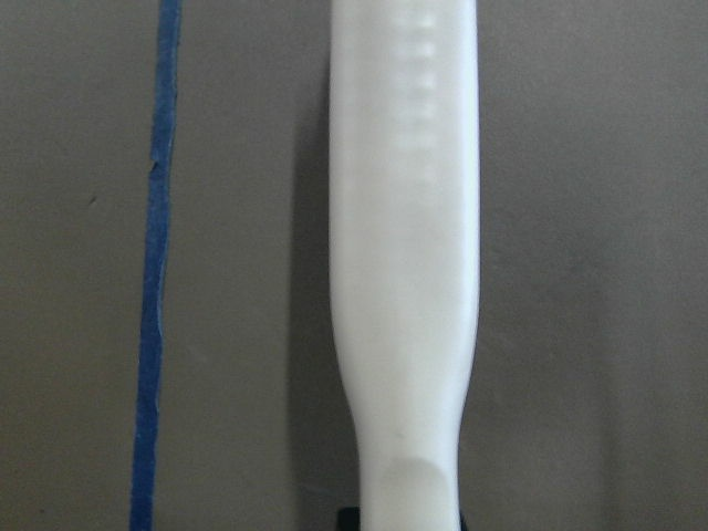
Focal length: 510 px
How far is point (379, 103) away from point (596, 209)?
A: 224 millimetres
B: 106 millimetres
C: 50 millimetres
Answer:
B
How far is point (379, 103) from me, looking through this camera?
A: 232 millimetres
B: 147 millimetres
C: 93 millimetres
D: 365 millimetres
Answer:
B
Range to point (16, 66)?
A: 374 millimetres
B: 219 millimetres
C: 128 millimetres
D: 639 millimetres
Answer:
B
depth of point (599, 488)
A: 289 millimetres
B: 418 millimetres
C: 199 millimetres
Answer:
C
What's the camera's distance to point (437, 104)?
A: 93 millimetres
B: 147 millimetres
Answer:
B
